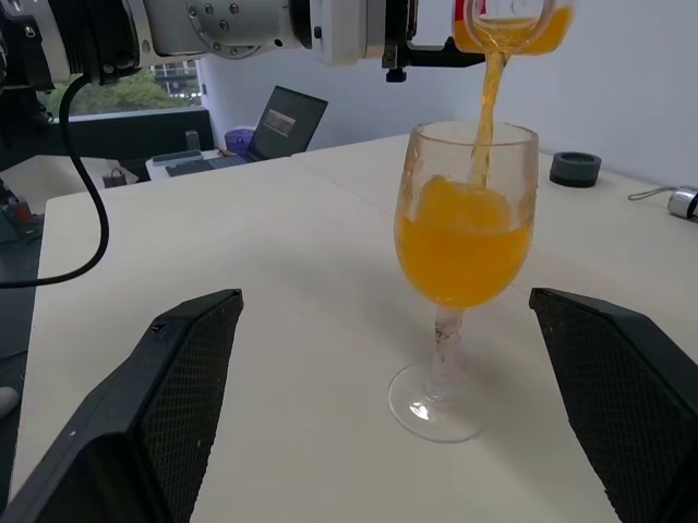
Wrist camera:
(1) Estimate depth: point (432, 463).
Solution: 23.8 centimetres.
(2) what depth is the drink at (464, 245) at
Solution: 20.6 centimetres.
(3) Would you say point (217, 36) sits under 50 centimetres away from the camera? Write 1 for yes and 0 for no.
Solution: 1
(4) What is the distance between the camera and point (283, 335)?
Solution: 33.8 centimetres.
